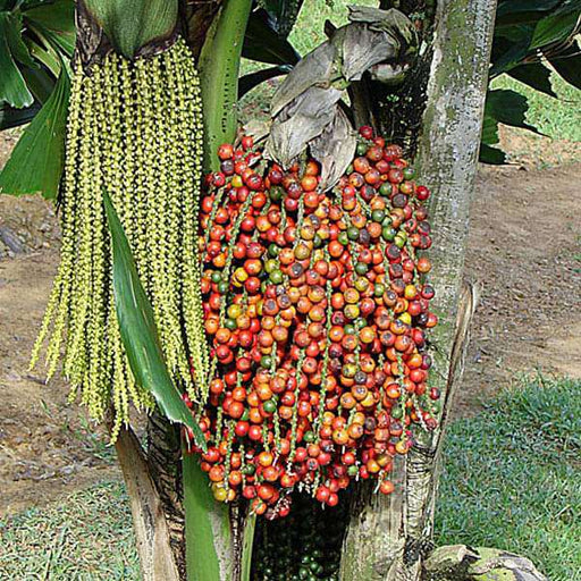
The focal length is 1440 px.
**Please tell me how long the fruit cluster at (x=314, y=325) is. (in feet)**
1.6

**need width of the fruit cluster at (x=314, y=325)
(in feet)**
1.0

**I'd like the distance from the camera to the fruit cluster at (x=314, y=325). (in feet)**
5.9

